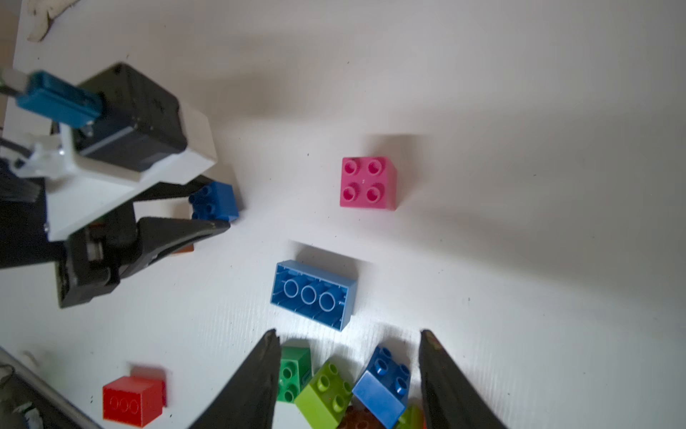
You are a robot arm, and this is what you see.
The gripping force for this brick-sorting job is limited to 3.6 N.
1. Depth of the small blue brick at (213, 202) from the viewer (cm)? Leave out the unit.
21.0
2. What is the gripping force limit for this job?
3.6 N
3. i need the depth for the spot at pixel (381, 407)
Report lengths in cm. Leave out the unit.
15.3
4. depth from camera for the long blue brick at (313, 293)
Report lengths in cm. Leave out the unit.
18.5
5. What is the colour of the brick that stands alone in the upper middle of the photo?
Pink
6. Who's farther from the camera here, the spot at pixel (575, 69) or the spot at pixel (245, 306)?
spot at pixel (245, 306)
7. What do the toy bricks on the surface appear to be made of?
The toy bricks appear to be made of plastic.
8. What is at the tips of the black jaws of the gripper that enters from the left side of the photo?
A blue brick
